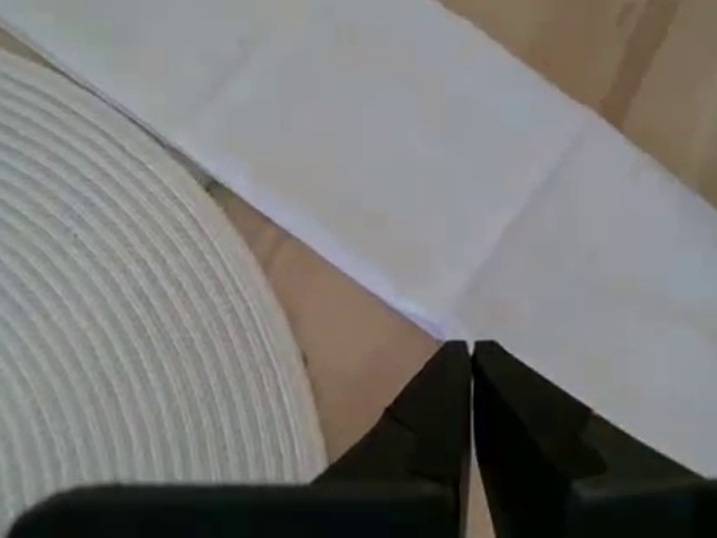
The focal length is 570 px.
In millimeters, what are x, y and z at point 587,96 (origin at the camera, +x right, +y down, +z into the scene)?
(96, -72, 228)

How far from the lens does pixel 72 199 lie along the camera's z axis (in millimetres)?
203

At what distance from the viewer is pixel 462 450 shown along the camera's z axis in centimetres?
6.6

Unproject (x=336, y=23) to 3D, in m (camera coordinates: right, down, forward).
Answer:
(-0.008, -0.097, 0.227)

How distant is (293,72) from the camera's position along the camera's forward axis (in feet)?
0.723

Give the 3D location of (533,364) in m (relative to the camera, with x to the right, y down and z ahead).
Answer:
(0.063, 0.035, 0.198)

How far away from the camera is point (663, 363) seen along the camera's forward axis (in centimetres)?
20.2

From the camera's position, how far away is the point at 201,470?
184mm

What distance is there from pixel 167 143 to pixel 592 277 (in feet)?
0.540

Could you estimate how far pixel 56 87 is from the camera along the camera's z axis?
0.696ft

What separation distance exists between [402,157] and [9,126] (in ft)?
0.451

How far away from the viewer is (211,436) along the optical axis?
18.7cm

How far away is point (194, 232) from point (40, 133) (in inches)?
2.52

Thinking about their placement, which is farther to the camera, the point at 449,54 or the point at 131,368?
the point at 449,54

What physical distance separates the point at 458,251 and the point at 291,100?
0.085 meters

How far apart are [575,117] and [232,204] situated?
0.459 ft

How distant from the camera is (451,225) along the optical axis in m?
0.209

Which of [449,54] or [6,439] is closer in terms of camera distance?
[6,439]

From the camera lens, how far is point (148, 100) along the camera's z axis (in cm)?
21.3

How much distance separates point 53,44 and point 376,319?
0.154 meters
